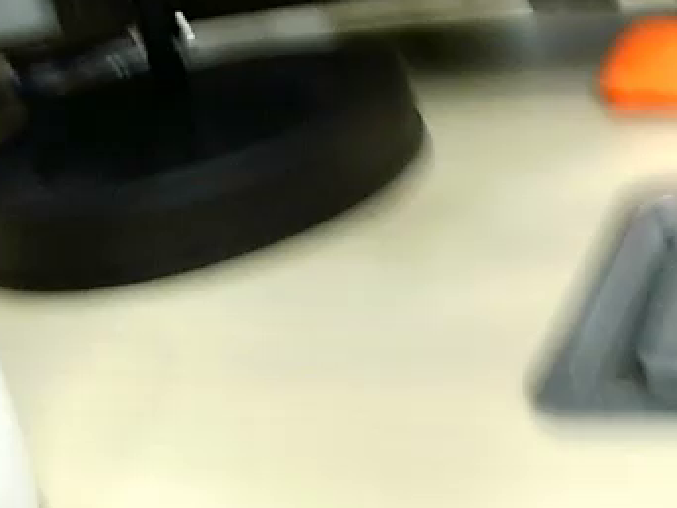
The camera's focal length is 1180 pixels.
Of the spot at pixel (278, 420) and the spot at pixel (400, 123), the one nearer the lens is the spot at pixel (278, 420).
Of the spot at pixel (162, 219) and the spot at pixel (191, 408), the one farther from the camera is the spot at pixel (162, 219).
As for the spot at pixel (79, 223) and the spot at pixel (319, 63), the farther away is the spot at pixel (319, 63).
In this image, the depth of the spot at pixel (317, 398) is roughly 9.6 inches.
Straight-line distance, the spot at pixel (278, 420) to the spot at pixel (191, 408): 0.9 inches.
